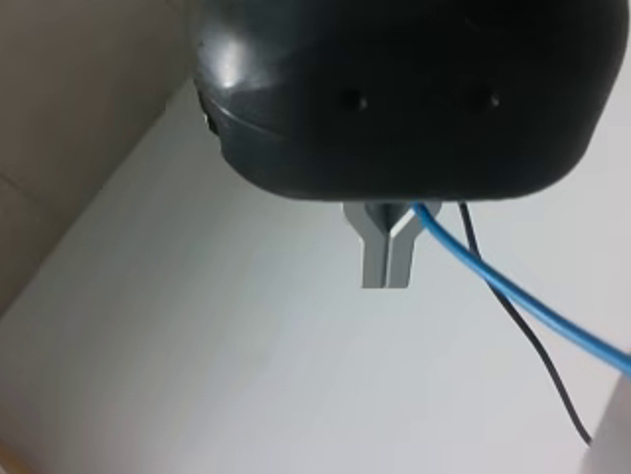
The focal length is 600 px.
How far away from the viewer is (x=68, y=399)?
5.500 feet

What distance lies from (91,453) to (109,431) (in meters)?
0.066

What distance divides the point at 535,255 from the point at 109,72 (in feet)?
5.272

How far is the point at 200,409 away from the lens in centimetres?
140.9

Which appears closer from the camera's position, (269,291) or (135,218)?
(269,291)

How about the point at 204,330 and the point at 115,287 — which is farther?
the point at 115,287

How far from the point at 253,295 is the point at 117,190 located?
0.942 m

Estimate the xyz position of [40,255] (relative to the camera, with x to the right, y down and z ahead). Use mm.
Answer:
(-941, 65, 2097)

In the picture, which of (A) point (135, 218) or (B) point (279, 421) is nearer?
(B) point (279, 421)

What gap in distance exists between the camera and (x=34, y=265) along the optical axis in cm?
208.6

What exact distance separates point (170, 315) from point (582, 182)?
3.600ft

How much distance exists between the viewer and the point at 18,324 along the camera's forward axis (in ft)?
6.661

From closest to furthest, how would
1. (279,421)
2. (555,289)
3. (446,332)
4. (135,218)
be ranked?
(555,289) → (446,332) → (279,421) → (135,218)

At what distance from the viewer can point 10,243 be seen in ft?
6.598

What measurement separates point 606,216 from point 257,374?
813mm

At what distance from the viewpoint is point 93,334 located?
1.791 m

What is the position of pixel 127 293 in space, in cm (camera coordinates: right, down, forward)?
(-56.7, 17.0, 183.0)

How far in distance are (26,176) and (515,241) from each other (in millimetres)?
1579

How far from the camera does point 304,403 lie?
1.264 metres

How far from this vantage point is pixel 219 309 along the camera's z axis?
62.09 inches

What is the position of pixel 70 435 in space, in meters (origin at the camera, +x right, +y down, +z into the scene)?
(-0.642, 0.520, 1.587)

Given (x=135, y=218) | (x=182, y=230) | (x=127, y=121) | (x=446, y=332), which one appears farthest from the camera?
(x=127, y=121)

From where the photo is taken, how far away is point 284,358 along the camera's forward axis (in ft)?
4.483
